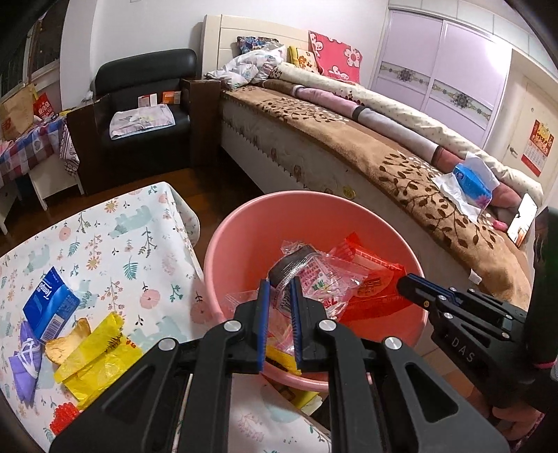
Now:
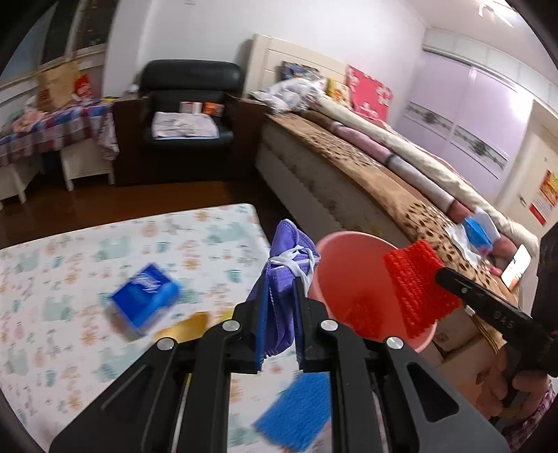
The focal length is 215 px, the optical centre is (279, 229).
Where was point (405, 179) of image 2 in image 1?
[378, 130]
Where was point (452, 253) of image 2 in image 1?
[445, 208]
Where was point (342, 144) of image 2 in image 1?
[303, 105]
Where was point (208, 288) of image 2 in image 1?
[105, 288]
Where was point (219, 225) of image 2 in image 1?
[127, 213]
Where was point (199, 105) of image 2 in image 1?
[155, 96]
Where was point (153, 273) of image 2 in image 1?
[53, 277]
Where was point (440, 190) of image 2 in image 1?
[420, 138]
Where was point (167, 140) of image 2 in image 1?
[124, 137]
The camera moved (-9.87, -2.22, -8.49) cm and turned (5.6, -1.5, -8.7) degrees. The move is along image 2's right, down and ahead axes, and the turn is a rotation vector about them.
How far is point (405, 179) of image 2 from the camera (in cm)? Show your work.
Match in image 1: (378, 130)
Lens distortion: too large to triangulate
Estimated depth ≈ 74.5 cm
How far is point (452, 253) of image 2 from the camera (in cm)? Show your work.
Match in image 1: (445, 208)
Lens distortion: too large to triangulate
Estimated depth ≈ 43.8 cm
